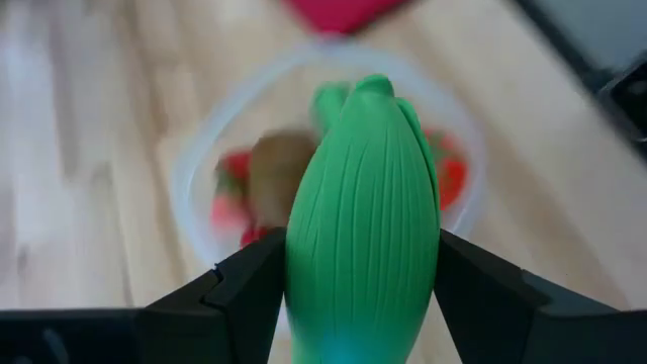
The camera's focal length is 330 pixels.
(1) What's the offset between my fingertips and the green elongated toy vegetable, per axis of my own frame in centimeters?
Solution: right: 0.0, up: 1.8, back: 1.9
